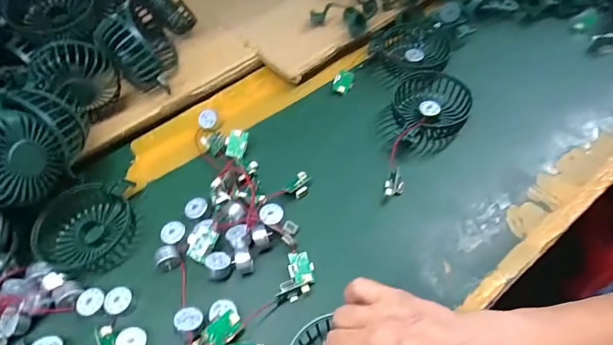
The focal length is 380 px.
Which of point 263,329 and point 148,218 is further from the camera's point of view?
point 148,218

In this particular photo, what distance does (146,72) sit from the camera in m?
0.438

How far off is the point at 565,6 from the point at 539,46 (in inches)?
2.36

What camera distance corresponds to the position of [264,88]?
514 mm

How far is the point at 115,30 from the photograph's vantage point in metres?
0.421

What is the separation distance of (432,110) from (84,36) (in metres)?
0.408

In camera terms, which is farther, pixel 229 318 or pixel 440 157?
pixel 440 157

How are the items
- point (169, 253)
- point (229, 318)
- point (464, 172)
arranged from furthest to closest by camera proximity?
point (464, 172), point (169, 253), point (229, 318)

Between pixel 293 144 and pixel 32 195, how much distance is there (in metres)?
0.271

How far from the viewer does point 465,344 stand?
8.97 inches

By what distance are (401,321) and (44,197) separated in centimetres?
33.8

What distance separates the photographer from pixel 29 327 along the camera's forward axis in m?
0.332

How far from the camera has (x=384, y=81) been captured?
498 millimetres

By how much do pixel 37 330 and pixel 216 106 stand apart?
0.981ft

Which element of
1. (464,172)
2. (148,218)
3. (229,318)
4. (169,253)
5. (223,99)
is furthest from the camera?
(464,172)

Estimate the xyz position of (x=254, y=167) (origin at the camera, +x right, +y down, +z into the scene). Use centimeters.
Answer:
(-5.8, -0.6, 42.7)

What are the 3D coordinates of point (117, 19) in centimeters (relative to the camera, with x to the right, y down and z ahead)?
(-21.1, -17.1, 42.7)

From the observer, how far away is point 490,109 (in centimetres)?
68.7

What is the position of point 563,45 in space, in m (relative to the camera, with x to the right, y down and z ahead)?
(0.378, -0.187, 0.563)

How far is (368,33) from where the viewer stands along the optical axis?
0.525 metres

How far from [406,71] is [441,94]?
2.23 inches

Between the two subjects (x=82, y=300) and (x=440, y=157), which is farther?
(x=440, y=157)

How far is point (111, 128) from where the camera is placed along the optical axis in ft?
1.470
